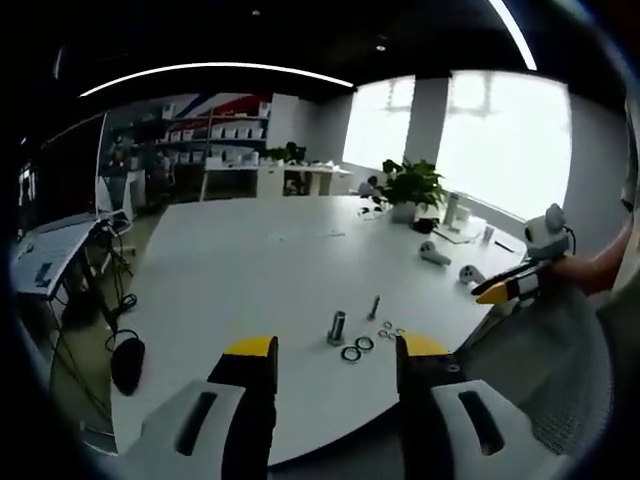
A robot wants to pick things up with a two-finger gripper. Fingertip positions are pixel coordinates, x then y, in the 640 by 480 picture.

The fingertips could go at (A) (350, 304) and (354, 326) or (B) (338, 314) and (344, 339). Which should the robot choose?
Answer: B

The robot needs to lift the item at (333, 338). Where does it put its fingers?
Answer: [[321, 326], [353, 326]]

